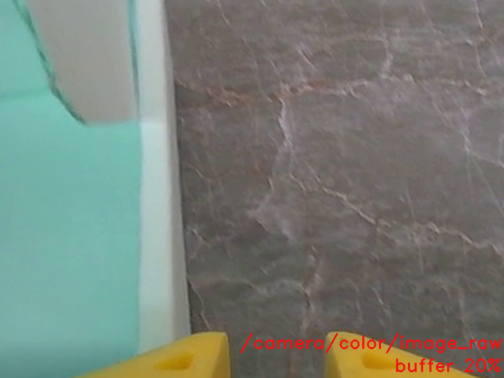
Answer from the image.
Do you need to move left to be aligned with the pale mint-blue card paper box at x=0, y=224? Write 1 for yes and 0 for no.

1

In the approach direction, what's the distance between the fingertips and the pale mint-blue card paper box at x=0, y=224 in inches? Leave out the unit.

2.4

